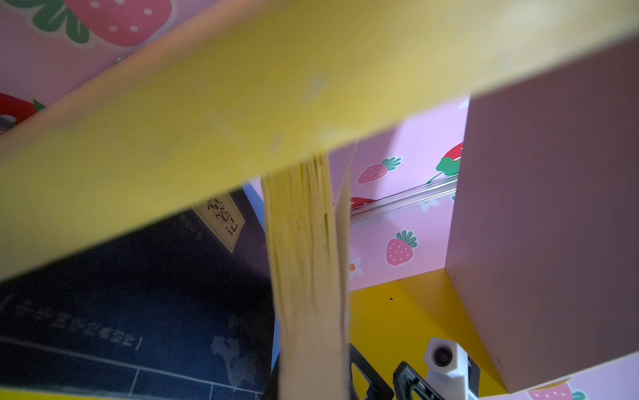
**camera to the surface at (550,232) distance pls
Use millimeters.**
181

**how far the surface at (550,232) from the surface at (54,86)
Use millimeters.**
429

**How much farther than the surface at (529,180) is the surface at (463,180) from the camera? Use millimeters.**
102

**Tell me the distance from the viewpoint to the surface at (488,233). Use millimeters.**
268

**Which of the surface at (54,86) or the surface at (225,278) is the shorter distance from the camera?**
surface at (225,278)

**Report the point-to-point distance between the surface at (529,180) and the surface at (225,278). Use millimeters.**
257

